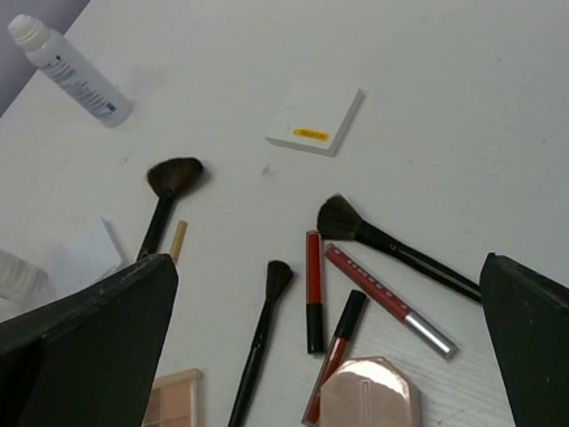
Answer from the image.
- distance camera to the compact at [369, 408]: 335 millimeters.
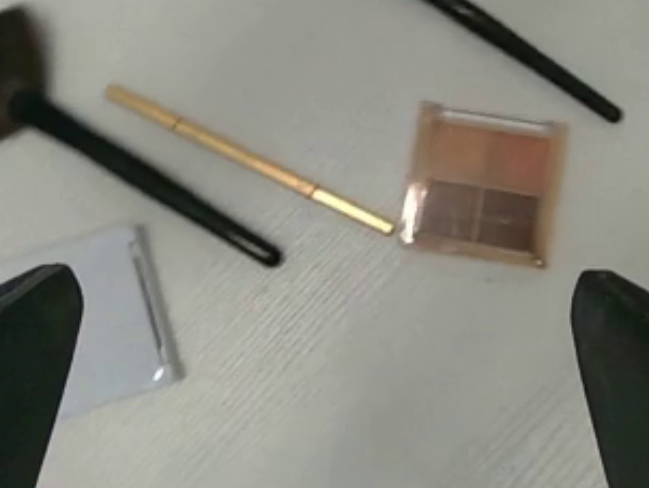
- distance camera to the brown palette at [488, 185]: 379 millimeters.
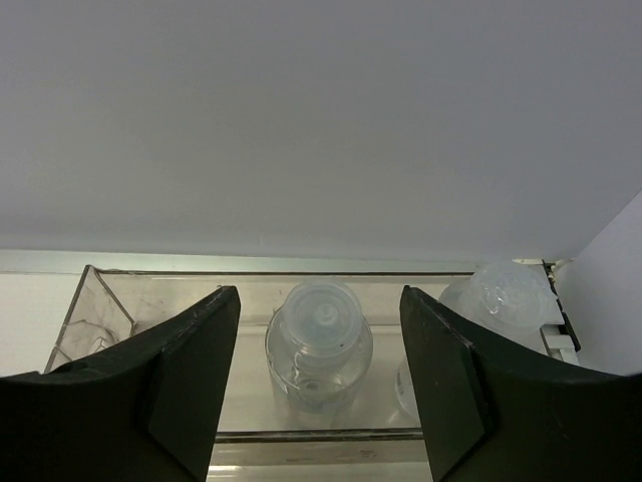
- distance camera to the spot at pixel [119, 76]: 188 millimeters.
